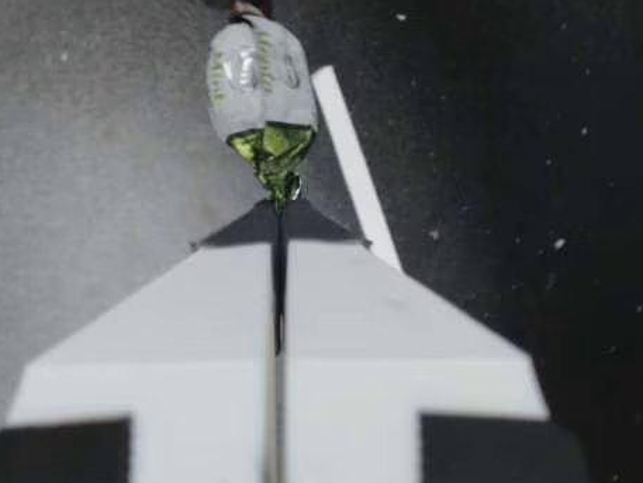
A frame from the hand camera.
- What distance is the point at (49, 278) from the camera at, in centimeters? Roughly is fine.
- 40 centimeters
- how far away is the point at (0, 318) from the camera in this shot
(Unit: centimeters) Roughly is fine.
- 40 centimeters
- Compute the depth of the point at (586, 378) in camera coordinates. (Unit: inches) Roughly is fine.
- 13 inches
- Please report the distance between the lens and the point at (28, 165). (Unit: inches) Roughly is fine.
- 16 inches
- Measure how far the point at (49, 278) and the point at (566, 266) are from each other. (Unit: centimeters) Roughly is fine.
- 22 centimeters
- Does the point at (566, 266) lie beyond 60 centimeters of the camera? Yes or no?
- no
